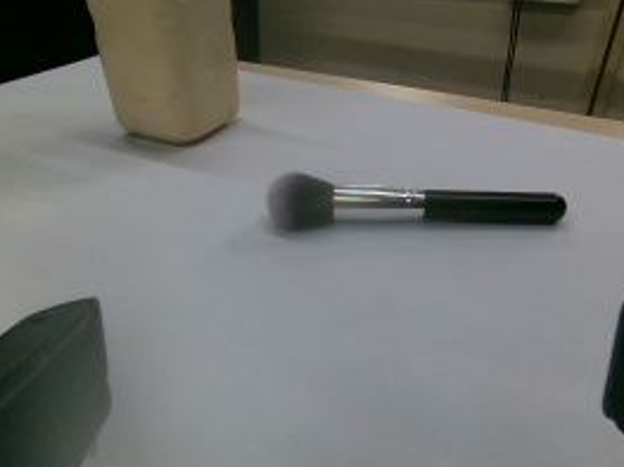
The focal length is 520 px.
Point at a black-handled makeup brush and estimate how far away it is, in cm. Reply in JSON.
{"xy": [307, 197], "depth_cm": 28.1}
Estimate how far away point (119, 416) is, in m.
0.192
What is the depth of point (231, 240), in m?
0.286
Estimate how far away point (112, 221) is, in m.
0.307
